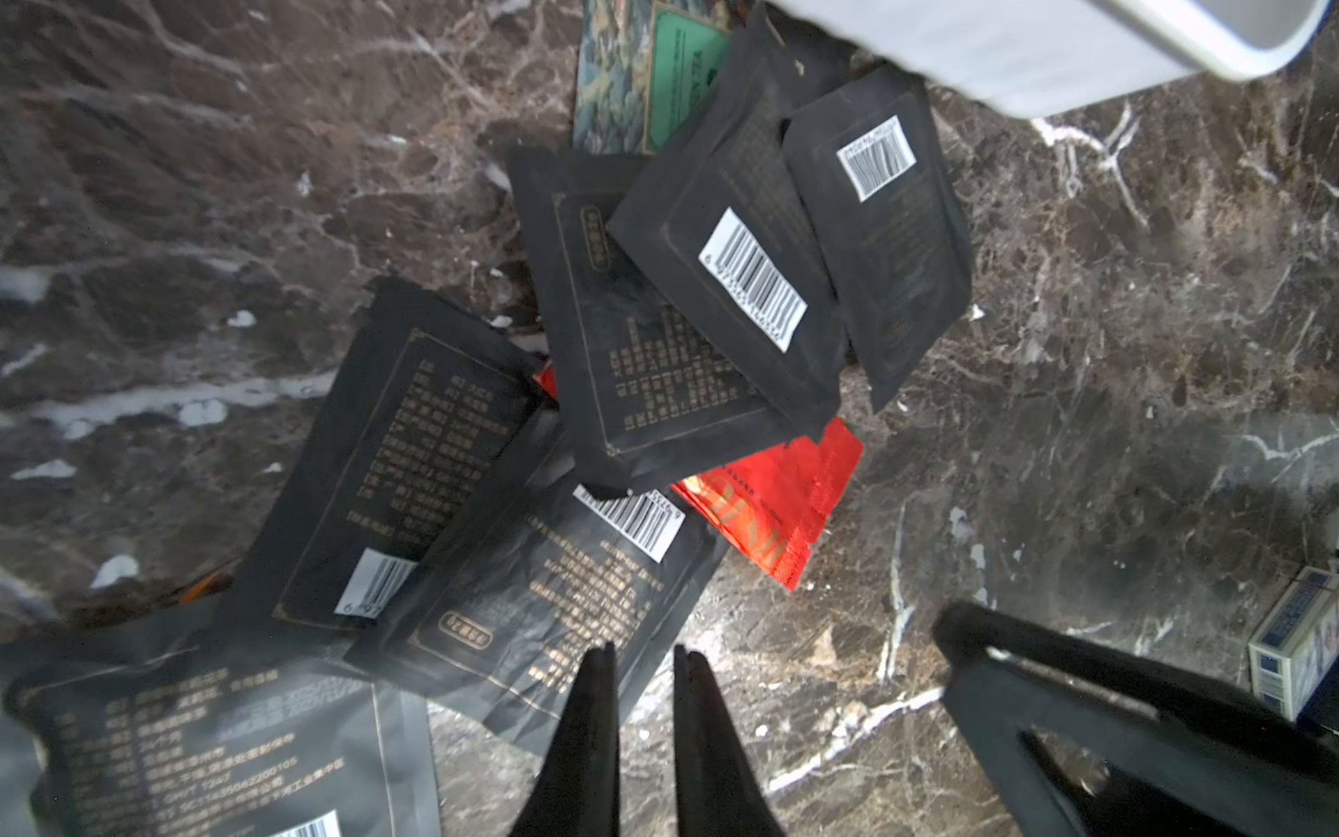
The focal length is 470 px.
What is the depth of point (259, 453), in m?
0.107
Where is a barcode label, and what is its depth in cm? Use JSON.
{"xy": [732, 254], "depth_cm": 12.1}
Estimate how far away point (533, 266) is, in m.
0.104
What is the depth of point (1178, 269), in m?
0.242
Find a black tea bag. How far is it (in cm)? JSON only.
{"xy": [862, 141], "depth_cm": 14.6}
